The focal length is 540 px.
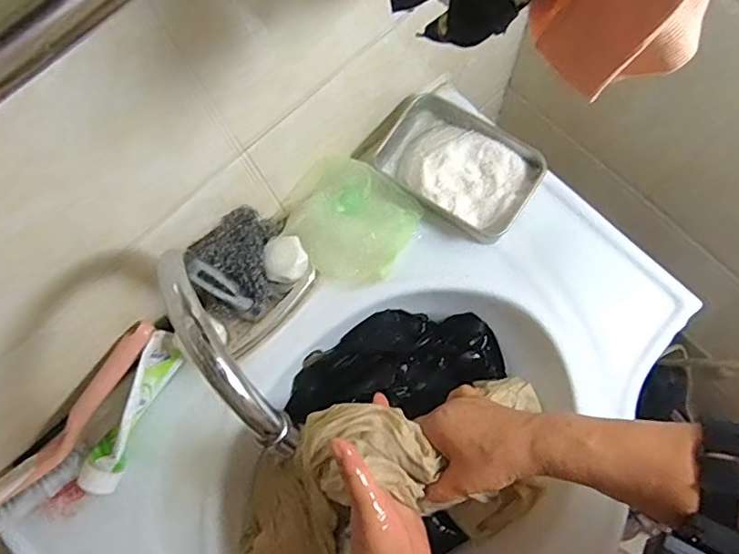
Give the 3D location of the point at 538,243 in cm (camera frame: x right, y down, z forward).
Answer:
(16.7, -3.3, 52.5)

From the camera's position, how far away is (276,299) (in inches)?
20.06

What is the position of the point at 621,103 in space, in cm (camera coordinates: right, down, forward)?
(29.9, -20.6, 62.8)

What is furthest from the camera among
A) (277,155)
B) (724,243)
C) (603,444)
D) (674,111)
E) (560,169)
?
(560,169)

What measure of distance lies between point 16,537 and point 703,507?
1.810 feet

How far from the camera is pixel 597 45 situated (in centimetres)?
17.8

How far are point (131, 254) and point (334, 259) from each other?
18.7cm

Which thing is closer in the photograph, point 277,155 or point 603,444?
point 603,444

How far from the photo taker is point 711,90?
518 millimetres

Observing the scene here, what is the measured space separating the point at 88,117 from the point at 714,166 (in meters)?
0.610

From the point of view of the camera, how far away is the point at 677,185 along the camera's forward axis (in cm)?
65.2

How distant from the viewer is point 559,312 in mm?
511

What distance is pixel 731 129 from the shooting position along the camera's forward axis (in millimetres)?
534

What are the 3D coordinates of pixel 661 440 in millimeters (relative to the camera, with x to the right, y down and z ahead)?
(188, 105, 340)

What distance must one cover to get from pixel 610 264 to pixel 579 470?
0.753 ft

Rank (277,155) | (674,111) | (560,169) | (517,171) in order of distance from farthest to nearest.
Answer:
(560,169)
(674,111)
(517,171)
(277,155)

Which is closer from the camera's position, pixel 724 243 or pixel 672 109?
pixel 672 109

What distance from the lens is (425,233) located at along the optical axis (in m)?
0.531

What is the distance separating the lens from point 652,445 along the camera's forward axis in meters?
0.340

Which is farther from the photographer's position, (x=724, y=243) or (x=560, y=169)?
(x=560, y=169)

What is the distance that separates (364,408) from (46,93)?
0.291 metres

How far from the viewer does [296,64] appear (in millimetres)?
389

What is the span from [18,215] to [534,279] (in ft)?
1.360
